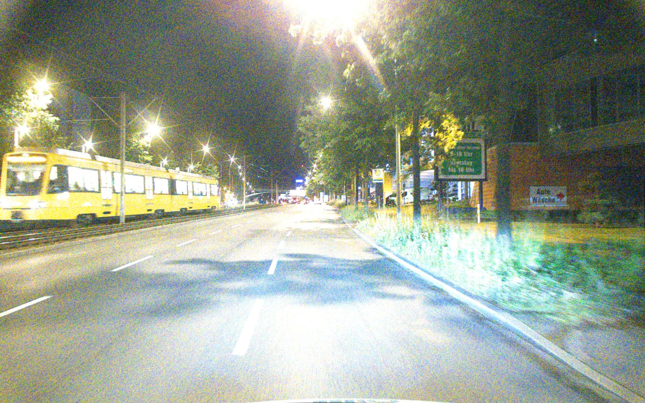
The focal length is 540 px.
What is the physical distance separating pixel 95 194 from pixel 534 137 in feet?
107

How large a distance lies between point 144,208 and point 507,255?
1221 inches

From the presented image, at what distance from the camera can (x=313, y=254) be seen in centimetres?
1571

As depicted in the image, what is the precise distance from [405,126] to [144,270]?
43.0 ft

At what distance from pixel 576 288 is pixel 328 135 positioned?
30.5m

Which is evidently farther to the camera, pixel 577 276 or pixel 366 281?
pixel 366 281

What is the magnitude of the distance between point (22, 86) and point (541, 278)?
158ft

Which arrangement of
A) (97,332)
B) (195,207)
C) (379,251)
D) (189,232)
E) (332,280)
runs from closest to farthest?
(97,332)
(332,280)
(379,251)
(189,232)
(195,207)

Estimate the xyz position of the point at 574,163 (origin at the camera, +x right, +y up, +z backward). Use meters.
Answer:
(19.33, 2.59, -42.47)

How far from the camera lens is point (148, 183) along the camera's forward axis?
124ft

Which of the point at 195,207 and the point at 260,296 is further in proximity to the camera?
the point at 195,207

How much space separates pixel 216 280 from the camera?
1039 cm

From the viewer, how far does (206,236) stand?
72.8ft

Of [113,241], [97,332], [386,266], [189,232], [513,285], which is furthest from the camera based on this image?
[189,232]

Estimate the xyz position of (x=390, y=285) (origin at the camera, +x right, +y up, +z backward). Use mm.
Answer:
(1163, -1542, -10006)

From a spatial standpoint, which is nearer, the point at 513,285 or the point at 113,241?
the point at 513,285

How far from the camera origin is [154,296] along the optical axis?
8.59m

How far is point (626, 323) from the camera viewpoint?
6.44 meters

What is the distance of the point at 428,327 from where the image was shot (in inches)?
267

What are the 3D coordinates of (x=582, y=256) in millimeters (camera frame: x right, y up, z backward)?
(4712, -1021, -10044)

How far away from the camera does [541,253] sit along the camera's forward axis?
9.67 metres

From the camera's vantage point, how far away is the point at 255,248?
57.4 ft

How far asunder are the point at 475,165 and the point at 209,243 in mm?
28061
